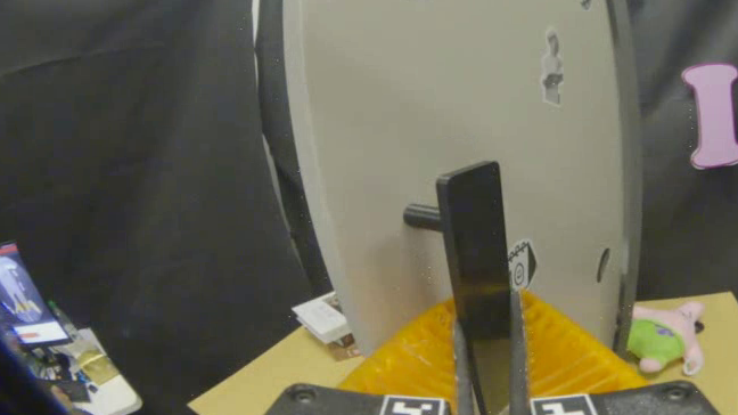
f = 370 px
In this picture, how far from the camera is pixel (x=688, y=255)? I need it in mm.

~763 millimetres

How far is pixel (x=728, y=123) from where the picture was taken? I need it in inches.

~22.9 inches

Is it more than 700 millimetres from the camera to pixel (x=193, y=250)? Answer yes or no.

yes

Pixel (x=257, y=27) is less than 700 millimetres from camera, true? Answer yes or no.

no

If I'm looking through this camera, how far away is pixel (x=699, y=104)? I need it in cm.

~61.7 centimetres

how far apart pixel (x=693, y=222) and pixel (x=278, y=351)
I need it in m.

~1.166 metres

